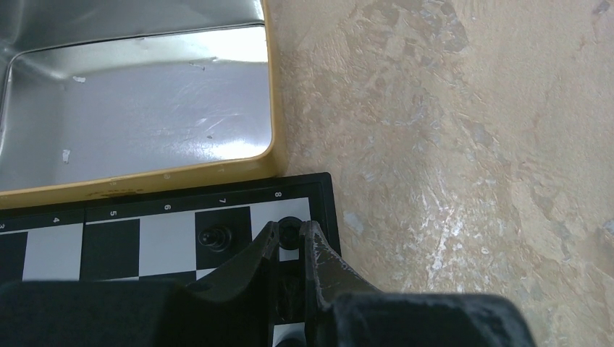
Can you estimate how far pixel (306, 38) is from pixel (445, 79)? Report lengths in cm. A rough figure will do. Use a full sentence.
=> A string stretched from pixel (445, 79) to pixel (306, 38) would measure 10 cm.
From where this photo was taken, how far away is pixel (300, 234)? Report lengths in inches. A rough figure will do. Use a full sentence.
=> Pixel (300, 234) lies at roughly 6 in from the camera.
